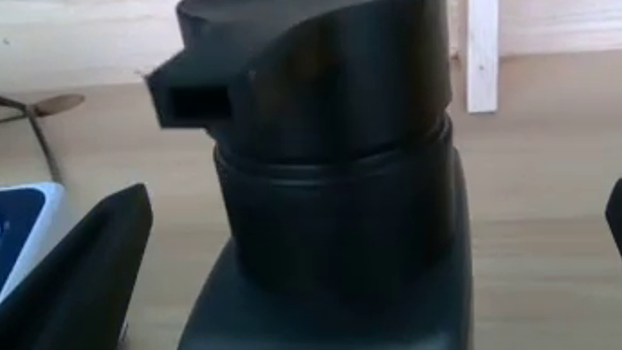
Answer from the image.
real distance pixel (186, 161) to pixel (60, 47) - 21.7 cm
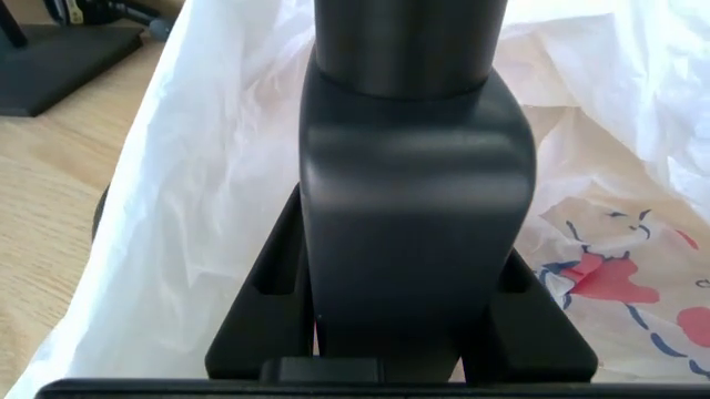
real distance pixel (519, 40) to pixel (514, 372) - 15.8 cm
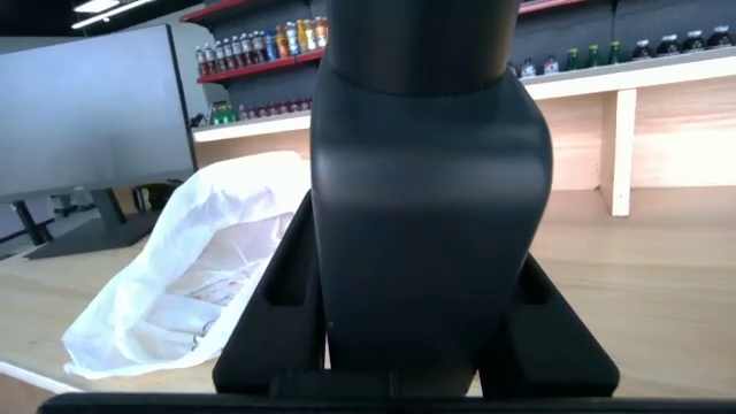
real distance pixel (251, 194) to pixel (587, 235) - 47.6 cm
